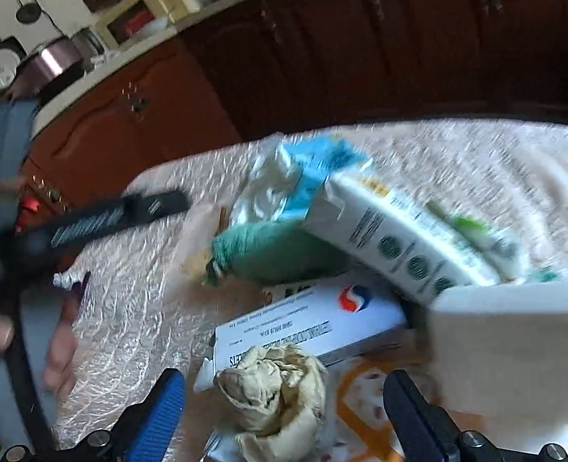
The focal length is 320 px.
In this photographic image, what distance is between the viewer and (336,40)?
1.04 meters

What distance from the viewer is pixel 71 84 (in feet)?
2.64

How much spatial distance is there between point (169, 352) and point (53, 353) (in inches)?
4.24

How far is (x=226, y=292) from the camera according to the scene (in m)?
0.25

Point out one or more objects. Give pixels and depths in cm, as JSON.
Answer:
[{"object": "white block", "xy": [526, 348], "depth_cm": 8.0}, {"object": "white carton", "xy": [408, 246], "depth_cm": 13.6}, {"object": "crumpled beige paper ball", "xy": [275, 410], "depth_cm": 10.6}, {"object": "white medicine box", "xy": [317, 328], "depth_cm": 14.4}]

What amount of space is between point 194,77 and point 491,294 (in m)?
1.37

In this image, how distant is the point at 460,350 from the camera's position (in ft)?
0.34

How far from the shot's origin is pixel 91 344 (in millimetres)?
276

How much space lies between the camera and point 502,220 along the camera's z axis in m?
0.19

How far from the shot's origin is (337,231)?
154 millimetres

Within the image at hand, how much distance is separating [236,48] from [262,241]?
1.22 metres

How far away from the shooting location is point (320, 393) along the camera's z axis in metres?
0.11

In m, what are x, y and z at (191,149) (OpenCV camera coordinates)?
(-0.349, -0.324, 1.171)

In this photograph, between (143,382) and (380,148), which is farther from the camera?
(380,148)

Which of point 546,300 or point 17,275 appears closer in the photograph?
point 546,300

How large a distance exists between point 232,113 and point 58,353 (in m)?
1.40

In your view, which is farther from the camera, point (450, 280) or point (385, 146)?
point (385, 146)

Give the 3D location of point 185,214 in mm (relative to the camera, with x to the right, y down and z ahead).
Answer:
(-116, -22, 364)
